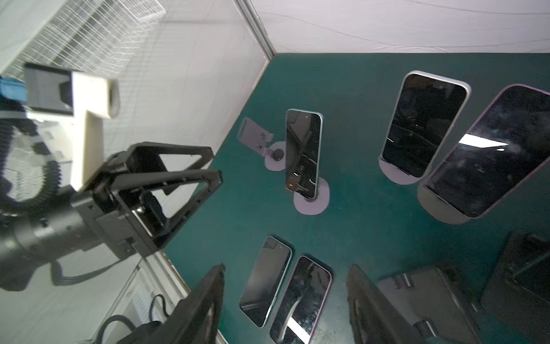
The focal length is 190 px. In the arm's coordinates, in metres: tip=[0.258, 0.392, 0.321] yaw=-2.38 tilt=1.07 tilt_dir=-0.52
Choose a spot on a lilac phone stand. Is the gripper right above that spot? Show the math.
Lilac phone stand: at (253, 135)
Where the gripper would land: (363, 283)
Gap right in the image ≈ -0.174 m
Gap up in the image ≈ 0.282 m
Image right, in the arm's axes = (cos(yaw), sin(yaw)) = (cos(-2.38), sin(-2.38)) = (-0.724, -0.690)
Image up, in the arm's axes = (-sin(yaw), cos(yaw)) = (0.690, -0.724)
Move = gap right * image right + gap up * image up = -0.174 * (-0.724, -0.690) + 0.282 * (0.690, -0.724) = (0.321, -0.084) m
New position = tip + move = (0.258, 0.392) + (0.321, -0.084) = (0.579, 0.308) m
Distance to move = sqrt(0.321^2 + (-0.084)^2) = 0.332 m
Lined up (within 0.02 m)? 0.332 >= 0.02, so no
